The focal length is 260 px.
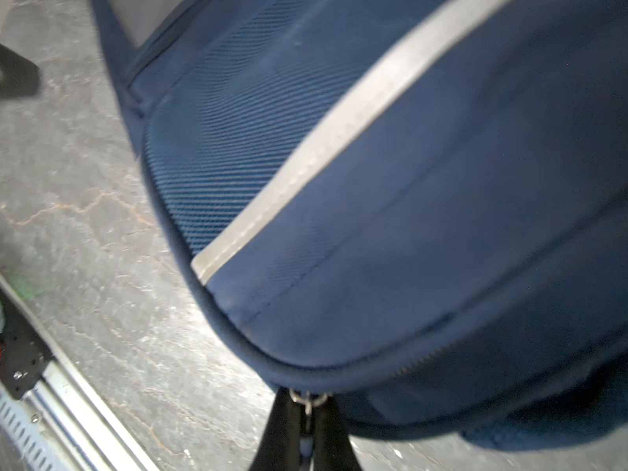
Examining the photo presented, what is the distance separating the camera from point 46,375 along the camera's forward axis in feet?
1.036

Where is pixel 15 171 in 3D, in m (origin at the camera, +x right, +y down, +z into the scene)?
(-0.389, -0.078, 0.337)

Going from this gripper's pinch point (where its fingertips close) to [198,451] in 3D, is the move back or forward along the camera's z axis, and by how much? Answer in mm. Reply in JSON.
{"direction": "forward", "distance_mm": 179}

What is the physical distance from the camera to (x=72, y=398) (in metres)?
0.307

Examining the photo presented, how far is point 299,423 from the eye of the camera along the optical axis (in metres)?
0.072

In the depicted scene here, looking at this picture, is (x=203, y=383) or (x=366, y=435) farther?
(x=203, y=383)

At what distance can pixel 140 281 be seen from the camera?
0.962ft

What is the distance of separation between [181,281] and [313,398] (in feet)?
0.819

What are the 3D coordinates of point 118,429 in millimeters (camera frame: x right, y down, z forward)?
(-221, 204, 293)

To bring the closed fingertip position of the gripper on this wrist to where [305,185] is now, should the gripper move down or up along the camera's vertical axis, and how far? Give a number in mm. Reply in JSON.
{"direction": "up", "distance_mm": 65}

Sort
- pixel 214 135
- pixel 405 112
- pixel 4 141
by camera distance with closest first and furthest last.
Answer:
1. pixel 405 112
2. pixel 214 135
3. pixel 4 141

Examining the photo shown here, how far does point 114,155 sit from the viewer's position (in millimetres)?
305

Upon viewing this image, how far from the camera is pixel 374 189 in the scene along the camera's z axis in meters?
0.070

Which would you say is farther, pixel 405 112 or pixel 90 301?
pixel 90 301

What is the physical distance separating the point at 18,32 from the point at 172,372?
45.9 cm

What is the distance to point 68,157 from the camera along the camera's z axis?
0.320m

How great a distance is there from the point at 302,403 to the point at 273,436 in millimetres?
14

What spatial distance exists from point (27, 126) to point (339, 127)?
0.470 m

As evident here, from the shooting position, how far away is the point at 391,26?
78 mm

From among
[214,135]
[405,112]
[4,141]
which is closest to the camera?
[405,112]

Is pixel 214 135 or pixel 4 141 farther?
pixel 4 141

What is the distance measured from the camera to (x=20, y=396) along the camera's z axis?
0.313 m

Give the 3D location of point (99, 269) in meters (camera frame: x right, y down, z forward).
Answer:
(-0.252, 0.038, 0.305)

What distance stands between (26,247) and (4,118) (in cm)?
16.7

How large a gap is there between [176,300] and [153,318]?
0.116 ft

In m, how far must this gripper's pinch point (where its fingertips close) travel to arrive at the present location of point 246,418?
0.218

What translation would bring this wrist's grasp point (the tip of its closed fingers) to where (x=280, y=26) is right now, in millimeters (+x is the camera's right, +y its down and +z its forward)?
(-12, -125, 5)
